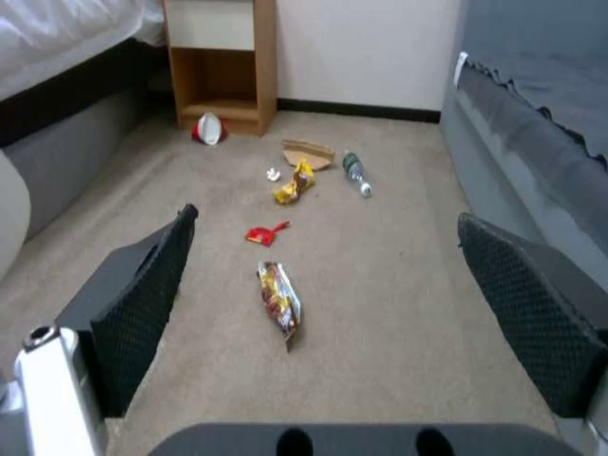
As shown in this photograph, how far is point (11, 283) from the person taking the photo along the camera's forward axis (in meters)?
0.696

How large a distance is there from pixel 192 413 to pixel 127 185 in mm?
733

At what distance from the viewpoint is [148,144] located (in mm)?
1237

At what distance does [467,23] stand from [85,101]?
1327mm

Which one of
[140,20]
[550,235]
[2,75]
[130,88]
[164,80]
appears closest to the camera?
[550,235]

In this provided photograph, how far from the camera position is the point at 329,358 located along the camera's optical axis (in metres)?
0.574

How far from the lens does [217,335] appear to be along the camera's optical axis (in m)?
0.605

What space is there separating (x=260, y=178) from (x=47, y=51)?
61.3cm

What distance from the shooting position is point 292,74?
148.9 centimetres

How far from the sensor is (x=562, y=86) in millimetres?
734

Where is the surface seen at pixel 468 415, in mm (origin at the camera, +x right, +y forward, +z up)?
(267, 506, -233)

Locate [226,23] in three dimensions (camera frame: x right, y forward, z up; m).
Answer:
(-0.297, 1.134, 0.567)

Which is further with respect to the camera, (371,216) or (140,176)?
(140,176)

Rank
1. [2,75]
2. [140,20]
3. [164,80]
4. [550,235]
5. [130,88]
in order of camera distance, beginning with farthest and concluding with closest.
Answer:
[164,80]
[130,88]
[140,20]
[2,75]
[550,235]

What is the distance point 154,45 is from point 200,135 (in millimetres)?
315

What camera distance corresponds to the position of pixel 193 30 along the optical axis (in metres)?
1.160

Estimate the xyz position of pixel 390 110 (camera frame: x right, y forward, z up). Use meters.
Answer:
(0.405, 1.486, 0.425)

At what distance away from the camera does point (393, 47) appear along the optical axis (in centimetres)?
137.5

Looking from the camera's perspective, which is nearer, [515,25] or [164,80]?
[515,25]

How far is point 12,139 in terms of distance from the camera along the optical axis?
2.474 ft

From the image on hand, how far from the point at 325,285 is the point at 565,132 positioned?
48.8cm

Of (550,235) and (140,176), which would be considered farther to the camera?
(140,176)

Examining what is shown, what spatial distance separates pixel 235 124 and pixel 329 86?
48.0cm
